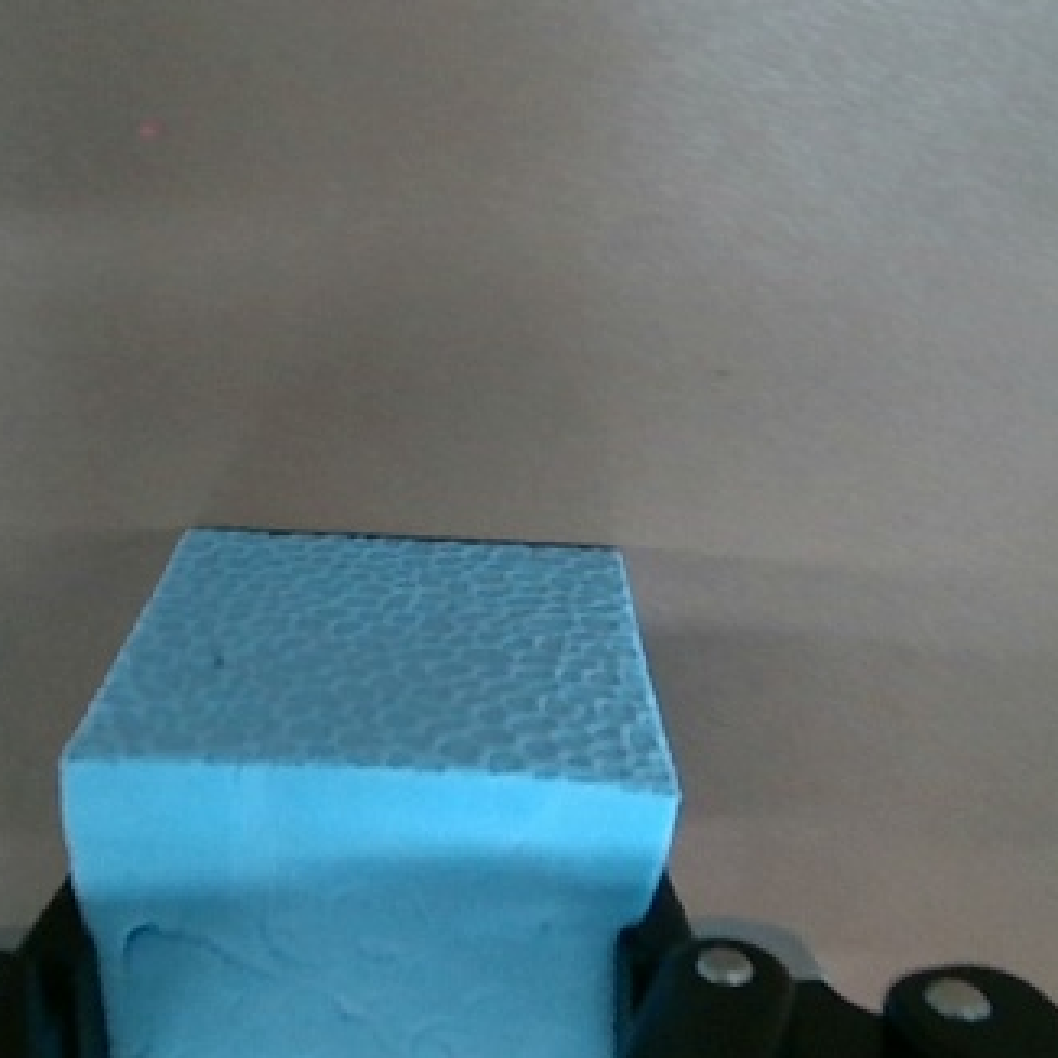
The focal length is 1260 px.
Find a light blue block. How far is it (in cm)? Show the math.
Location: (368, 777)
Opposite edges: (69, 850), (666, 850)
Size in the image = 666 - 69 = 597 px
Actual size ~ 5.8 cm
Depth = focal length * actual size / size in the image = 1260 * 5.8 / 597 = 12.2 cm
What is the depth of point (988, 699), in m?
0.18
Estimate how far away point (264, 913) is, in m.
0.12
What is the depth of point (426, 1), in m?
0.15
